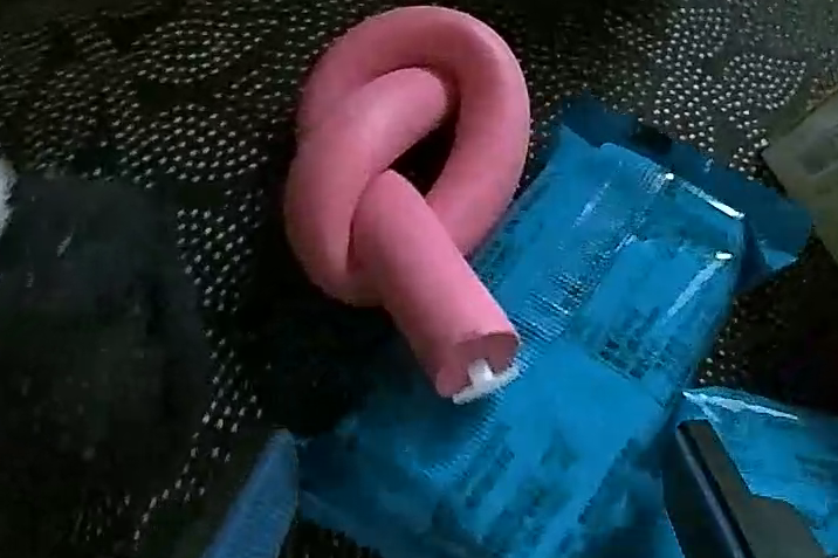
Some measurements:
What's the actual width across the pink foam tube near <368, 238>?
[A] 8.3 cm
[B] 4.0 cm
B

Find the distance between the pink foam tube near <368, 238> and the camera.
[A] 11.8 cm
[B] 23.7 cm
A

